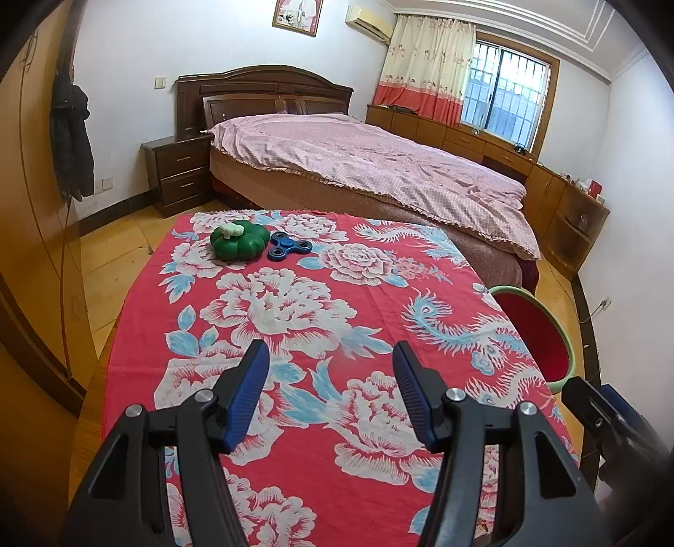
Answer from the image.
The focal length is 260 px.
What's the distance to the spot at pixel (x=475, y=187) from the camera position? Round it.
4 feet
Estimate the camera's range to the spot at pixel (x=444, y=156). Round it.
6 feet
Camera-wise, the spot at pixel (x=397, y=79) or the spot at pixel (x=377, y=413), which is closer?
the spot at pixel (x=377, y=413)
What is the distance between the camera and the spot at pixel (x=492, y=152)? Round it.
8 feet
